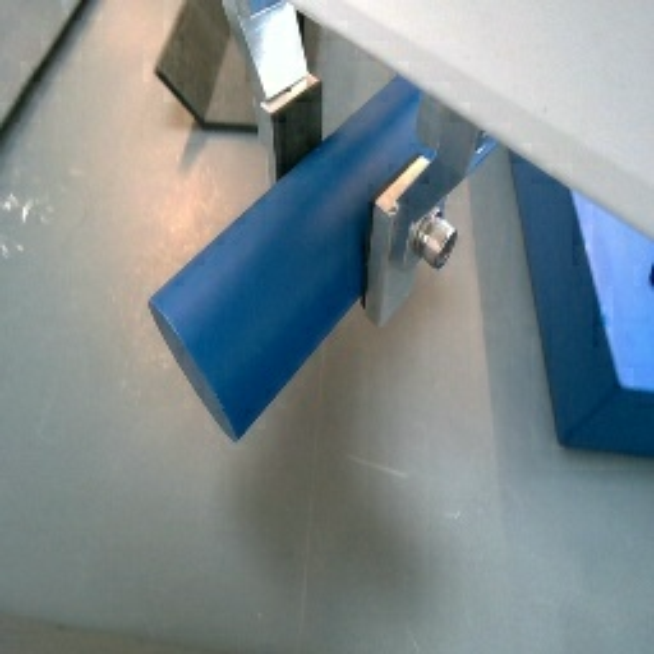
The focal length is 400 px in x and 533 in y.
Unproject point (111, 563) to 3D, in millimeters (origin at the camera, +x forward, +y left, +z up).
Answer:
(177, 93, -79)

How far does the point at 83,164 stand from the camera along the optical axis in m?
0.29

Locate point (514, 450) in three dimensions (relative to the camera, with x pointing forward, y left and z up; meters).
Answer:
(0.197, -0.097, -0.046)

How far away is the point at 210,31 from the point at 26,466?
270mm

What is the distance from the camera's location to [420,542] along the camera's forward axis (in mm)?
180

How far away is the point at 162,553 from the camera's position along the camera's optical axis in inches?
7.03

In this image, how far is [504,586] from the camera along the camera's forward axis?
172mm

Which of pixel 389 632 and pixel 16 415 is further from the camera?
pixel 16 415

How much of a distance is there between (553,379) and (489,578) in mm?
86

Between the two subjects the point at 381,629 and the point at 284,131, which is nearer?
the point at 284,131

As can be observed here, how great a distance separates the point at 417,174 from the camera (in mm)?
106

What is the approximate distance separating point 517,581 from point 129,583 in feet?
0.56

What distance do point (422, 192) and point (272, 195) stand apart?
0.143 ft

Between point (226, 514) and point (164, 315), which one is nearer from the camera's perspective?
point (164, 315)

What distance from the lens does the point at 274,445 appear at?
7.84 inches

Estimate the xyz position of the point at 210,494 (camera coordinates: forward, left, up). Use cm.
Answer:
(18.9, 5.2, -6.0)

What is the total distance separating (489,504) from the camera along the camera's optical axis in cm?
18.7

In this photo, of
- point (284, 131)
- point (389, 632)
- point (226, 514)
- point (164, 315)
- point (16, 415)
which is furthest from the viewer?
point (16, 415)

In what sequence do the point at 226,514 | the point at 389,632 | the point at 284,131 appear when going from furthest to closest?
the point at 226,514
the point at 389,632
the point at 284,131

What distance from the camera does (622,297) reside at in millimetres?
174

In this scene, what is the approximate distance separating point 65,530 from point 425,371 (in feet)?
0.61

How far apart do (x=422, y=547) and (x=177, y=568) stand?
0.11 meters

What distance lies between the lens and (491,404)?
0.681ft
